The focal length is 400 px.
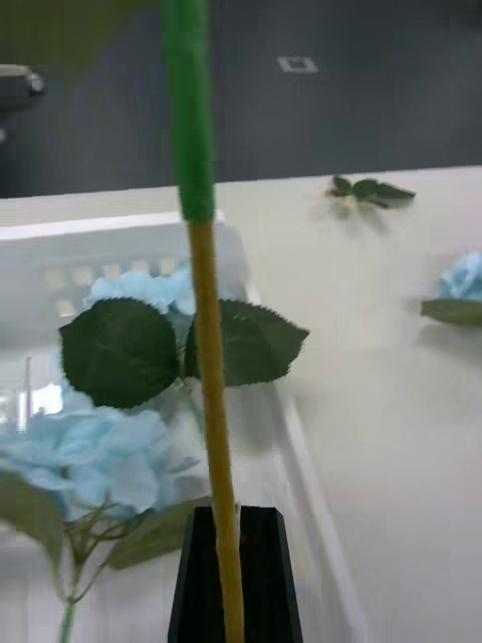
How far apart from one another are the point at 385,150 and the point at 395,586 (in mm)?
2138

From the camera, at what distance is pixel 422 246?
0.526 metres

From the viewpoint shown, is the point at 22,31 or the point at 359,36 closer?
the point at 22,31

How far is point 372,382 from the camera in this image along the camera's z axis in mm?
410

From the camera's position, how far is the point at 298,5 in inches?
107.86

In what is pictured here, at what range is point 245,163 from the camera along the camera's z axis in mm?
1836

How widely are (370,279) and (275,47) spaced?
8.269ft

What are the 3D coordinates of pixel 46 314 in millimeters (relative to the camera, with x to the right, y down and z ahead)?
(-179, -6, 365)

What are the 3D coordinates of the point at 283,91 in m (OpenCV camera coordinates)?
(0.250, -1.282, 2.177)

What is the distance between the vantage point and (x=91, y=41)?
6.790 ft

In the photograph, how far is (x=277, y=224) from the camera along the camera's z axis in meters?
0.513

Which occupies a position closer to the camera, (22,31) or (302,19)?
(22,31)

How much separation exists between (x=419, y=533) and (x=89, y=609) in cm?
27.0

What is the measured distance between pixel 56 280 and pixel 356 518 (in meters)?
0.332

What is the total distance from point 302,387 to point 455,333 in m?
0.205

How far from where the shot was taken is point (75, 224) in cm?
31.3

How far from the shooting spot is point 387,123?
7.104 ft

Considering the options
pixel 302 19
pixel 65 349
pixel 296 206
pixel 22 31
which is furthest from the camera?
pixel 302 19

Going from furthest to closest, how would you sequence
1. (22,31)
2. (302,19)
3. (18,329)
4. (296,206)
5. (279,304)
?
(302,19), (22,31), (296,206), (279,304), (18,329)

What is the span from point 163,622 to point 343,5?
3753 mm

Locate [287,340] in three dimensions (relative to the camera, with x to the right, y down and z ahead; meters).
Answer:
(0.041, 0.015, 0.330)

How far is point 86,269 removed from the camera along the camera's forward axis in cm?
34.0

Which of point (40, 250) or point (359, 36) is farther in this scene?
point (359, 36)
